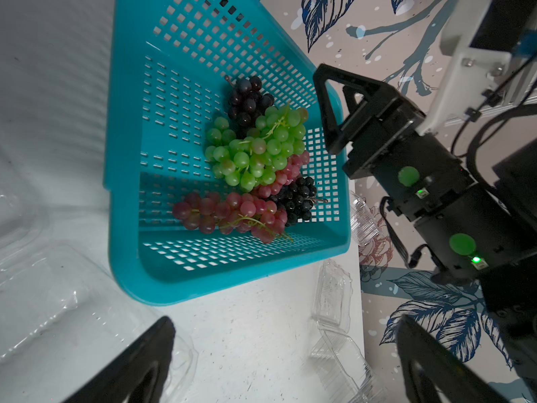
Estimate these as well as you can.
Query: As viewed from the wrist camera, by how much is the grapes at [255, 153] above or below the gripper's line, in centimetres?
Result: Up 0.8 centimetres.
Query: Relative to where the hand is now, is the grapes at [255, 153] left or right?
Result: Left.
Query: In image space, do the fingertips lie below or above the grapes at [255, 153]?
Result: Below.
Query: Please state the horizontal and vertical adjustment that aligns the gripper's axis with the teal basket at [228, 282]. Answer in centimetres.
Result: Left 4.2 centimetres, down 4.3 centimetres.
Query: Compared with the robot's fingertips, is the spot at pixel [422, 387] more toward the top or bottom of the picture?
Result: Bottom.
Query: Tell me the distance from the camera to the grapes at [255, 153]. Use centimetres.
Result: 27.5 centimetres.
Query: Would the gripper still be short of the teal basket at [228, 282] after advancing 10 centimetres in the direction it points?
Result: No.
